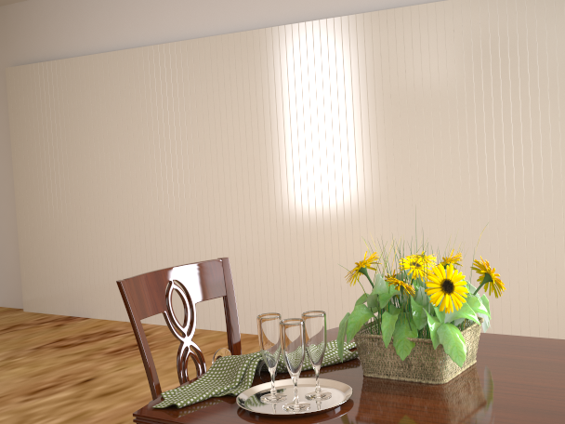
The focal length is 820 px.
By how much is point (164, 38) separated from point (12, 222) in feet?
7.31

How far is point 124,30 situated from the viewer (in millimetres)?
5929

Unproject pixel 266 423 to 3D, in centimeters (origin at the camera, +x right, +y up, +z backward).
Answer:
(-2, -34, -133)

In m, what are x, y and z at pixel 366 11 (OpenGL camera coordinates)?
(0.49, 1.17, -4.75)

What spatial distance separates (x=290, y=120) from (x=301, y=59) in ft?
1.25

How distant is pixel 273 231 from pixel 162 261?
3.33 ft

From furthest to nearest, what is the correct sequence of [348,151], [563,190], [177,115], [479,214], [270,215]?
[177,115], [270,215], [348,151], [479,214], [563,190]

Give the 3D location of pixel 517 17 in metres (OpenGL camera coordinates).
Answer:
(1.21, 1.01, -4.14)

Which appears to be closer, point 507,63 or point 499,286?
point 499,286

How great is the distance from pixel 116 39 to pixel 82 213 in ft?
4.32

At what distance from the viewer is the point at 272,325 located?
1418 mm

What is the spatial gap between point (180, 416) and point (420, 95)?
11.2ft

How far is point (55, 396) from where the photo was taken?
4.31 meters

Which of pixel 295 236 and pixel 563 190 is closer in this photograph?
pixel 563 190

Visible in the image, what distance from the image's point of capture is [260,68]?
515 cm

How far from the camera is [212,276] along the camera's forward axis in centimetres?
194

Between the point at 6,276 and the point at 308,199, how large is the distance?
320cm

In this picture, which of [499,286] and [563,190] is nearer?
[499,286]

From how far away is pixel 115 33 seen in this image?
5.98 m

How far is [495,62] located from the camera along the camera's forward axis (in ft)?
13.9

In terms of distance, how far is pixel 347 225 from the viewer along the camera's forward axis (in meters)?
4.89

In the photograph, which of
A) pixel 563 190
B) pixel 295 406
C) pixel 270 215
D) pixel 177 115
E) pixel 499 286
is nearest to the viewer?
pixel 295 406

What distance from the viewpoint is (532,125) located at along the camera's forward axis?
4.15 meters
